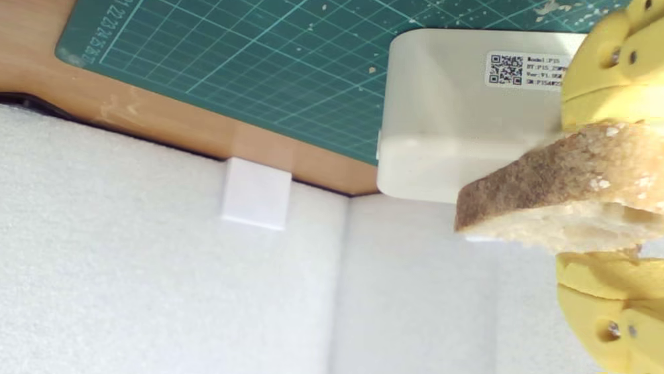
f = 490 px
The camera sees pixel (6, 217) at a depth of 39.0 cm.
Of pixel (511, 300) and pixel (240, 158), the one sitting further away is pixel (240, 158).
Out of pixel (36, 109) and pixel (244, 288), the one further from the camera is pixel (244, 288).
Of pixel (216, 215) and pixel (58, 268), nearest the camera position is pixel (58, 268).
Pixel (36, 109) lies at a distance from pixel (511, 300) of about 42.0 cm.
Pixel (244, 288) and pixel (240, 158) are 13.5 cm apart.
